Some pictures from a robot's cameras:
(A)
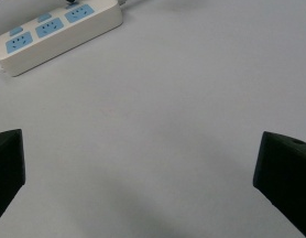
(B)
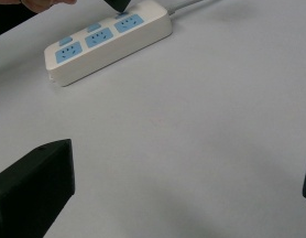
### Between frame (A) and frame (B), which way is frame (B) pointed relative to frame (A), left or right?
left

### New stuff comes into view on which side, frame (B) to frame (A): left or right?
right

